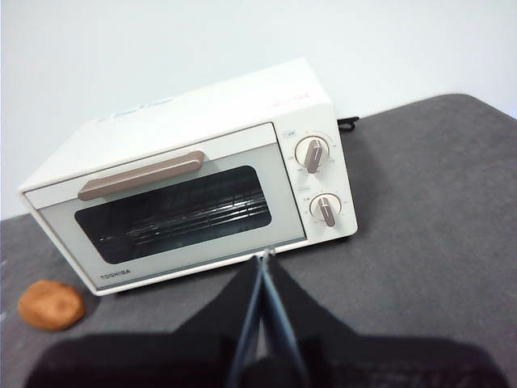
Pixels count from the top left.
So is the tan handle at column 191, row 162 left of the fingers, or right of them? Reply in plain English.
Should be left.

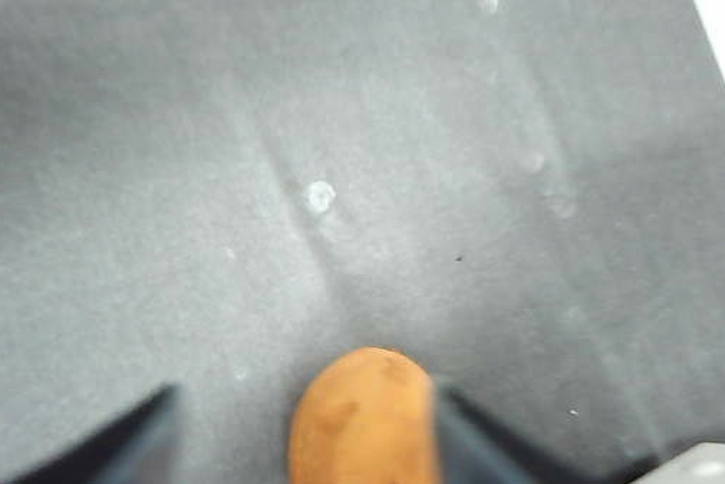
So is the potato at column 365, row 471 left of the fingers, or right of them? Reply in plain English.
Should be right.

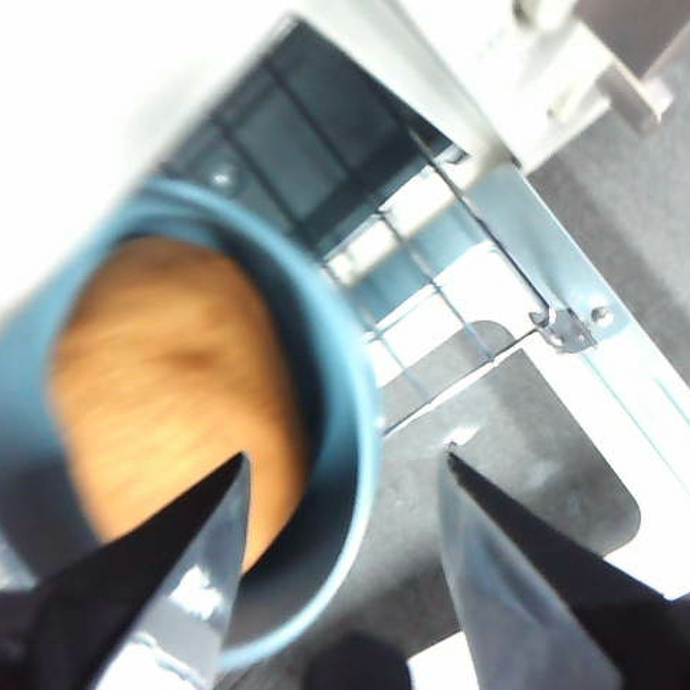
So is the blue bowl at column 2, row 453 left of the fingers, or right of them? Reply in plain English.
Should be left.

